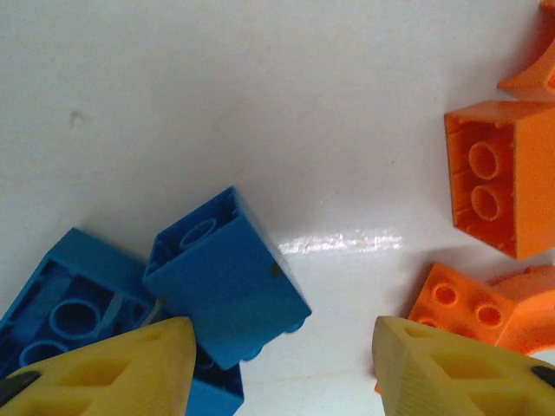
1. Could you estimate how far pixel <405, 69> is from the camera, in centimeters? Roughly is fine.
12cm
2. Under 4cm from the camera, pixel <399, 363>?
No
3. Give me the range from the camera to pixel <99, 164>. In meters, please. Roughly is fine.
0.11m
